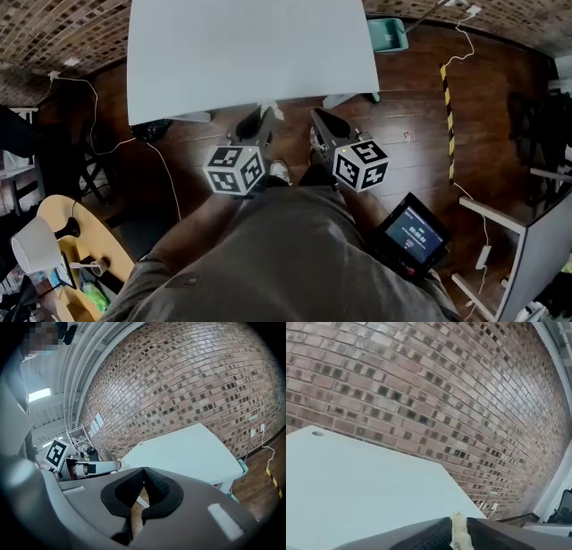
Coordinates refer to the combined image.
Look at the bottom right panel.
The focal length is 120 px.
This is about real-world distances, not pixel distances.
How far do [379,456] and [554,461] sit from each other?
108.88 inches

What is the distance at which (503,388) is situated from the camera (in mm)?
843

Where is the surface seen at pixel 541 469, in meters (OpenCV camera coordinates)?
(1.771, 0.478, 1.387)

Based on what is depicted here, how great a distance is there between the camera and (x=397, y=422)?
2.303 ft

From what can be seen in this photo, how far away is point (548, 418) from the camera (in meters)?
1.131

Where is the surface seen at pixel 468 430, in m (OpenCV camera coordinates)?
(0.271, -0.045, 0.837)

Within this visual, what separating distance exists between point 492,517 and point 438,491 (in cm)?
136.9

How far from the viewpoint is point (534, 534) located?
1.70 inches

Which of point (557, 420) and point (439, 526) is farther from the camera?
point (557, 420)

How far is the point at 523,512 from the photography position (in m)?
1.576

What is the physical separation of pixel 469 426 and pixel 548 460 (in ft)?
5.925

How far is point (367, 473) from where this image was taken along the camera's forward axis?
1.312ft

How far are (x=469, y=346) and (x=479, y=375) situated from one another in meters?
0.205

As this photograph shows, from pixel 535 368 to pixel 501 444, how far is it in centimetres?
87.0

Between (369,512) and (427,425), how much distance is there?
1.874 ft

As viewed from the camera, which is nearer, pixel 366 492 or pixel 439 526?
pixel 439 526

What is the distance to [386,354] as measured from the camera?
0.610m

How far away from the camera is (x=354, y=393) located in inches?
24.07

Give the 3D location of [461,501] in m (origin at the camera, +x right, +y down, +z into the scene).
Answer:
(0.120, 0.258, 0.422)

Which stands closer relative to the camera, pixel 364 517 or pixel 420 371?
pixel 364 517

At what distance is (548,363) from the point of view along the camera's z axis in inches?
36.81

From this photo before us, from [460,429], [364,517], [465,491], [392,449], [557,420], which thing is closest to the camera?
[364,517]

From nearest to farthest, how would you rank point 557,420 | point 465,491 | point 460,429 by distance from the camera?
point 460,429, point 465,491, point 557,420
